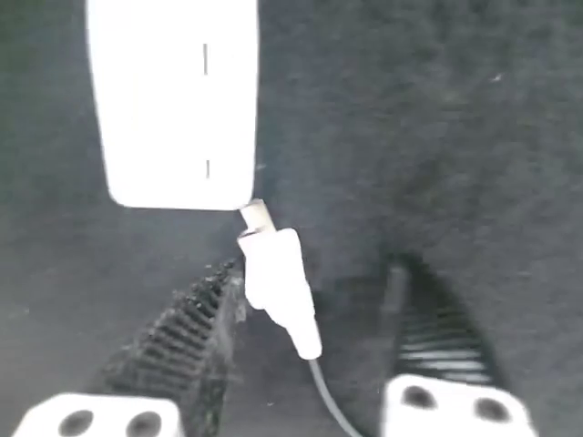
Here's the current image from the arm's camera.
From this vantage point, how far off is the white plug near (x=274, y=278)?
Roughly 11.1 cm.
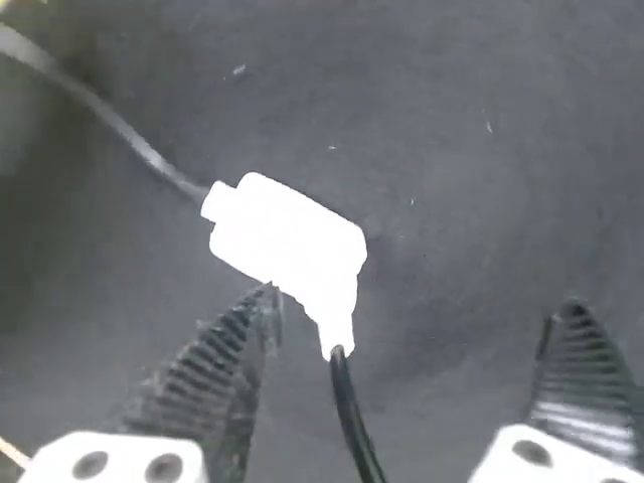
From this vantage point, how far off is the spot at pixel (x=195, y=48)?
Roughly 14.6 cm.
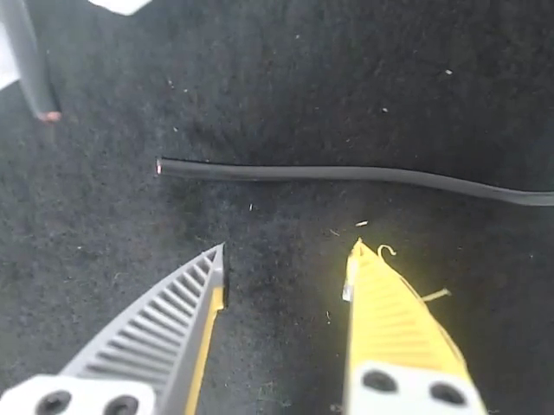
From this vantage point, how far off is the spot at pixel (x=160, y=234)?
Roughly 14.0 cm.
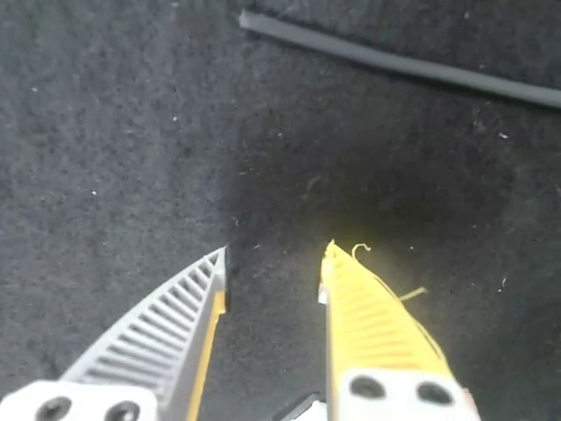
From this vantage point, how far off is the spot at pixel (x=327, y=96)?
Roughly 10.8 cm.
